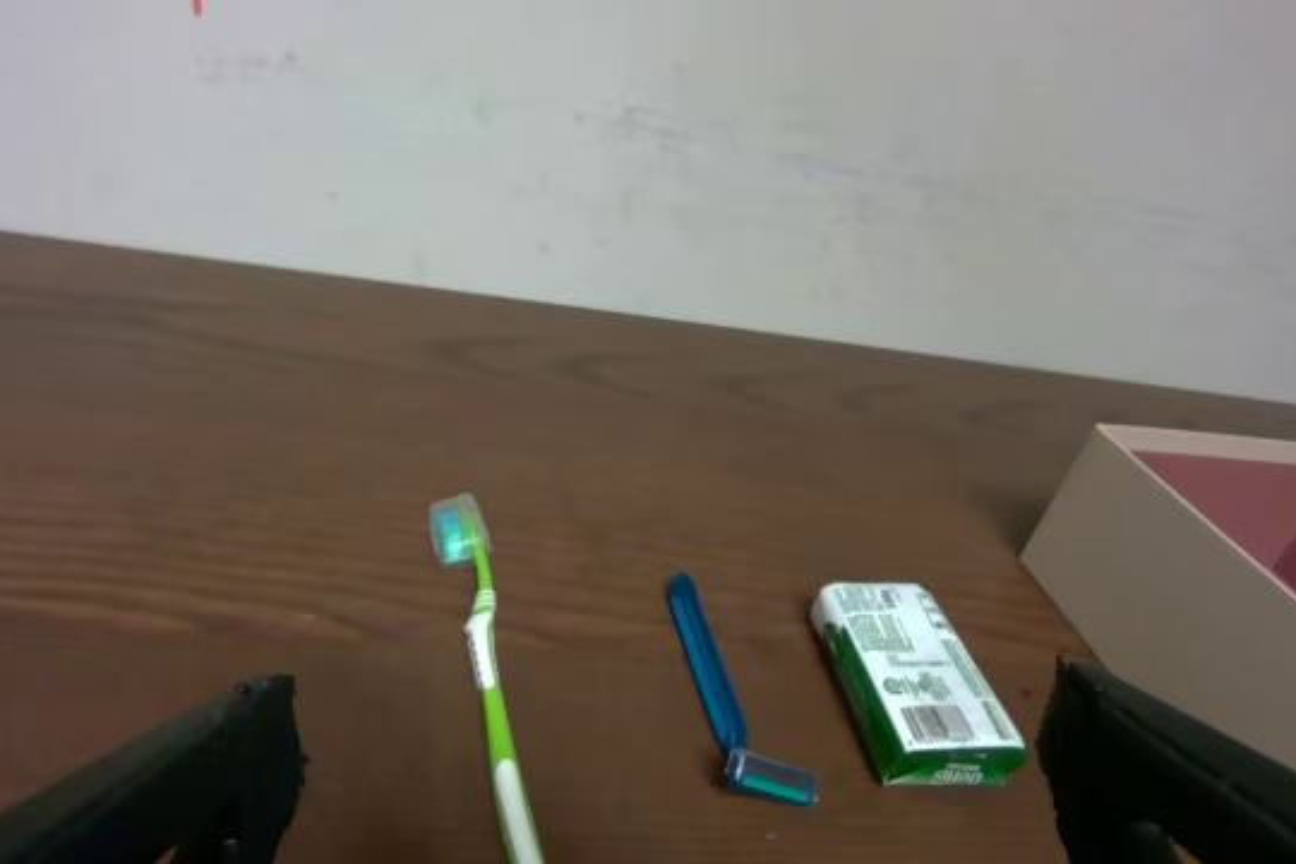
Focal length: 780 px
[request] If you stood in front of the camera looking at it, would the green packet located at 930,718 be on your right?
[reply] no
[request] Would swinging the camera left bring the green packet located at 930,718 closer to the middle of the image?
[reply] no
